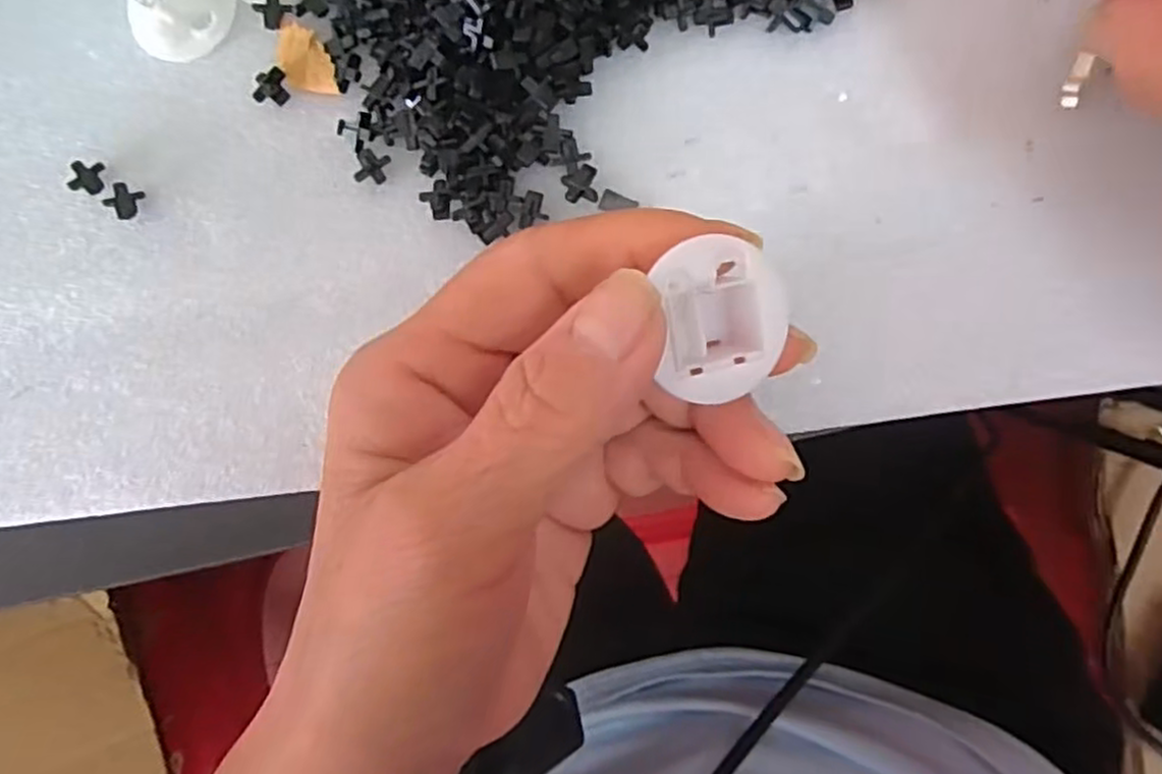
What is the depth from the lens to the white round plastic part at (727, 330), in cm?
15.5
